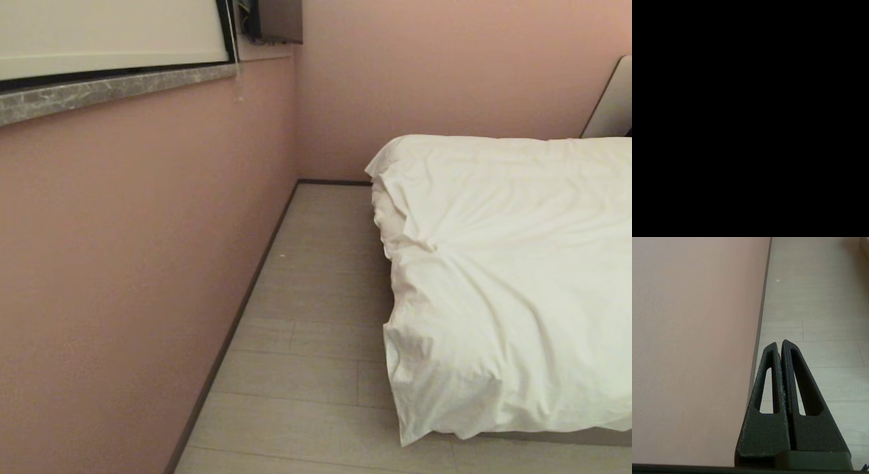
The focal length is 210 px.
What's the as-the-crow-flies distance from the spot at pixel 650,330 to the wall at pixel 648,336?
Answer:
1.0 centimetres
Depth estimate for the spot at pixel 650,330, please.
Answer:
33.3 centimetres
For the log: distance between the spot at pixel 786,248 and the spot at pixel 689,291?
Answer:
198.8 centimetres
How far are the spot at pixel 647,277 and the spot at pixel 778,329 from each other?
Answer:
108.2 centimetres
